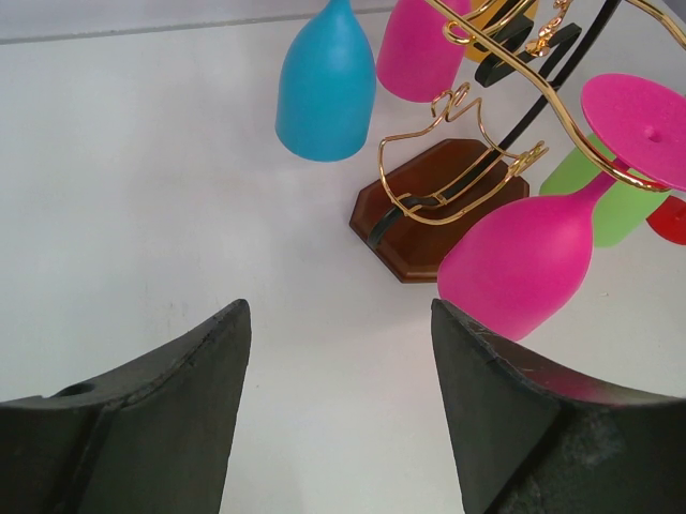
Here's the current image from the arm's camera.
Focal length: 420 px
[request] How far away along the pointing direction is the green cup from the gripper fingertips?
1. 9 centimetres
2. 15 centimetres
[reply] 2. 15 centimetres
[request] Work out how far left or right the green cup is from the claw.
1. 22 centimetres left
2. 22 centimetres right
[reply] 2. 22 centimetres right
